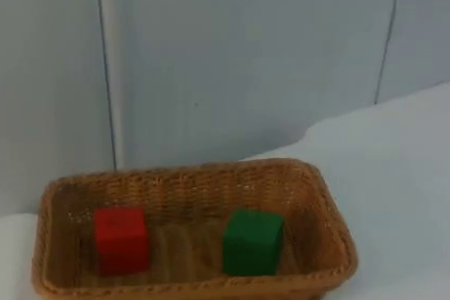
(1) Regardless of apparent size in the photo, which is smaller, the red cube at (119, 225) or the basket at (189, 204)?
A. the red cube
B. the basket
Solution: A.
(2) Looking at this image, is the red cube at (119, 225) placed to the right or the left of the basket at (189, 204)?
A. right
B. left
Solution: B.
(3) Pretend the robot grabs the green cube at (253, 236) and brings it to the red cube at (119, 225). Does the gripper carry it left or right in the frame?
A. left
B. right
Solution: A.
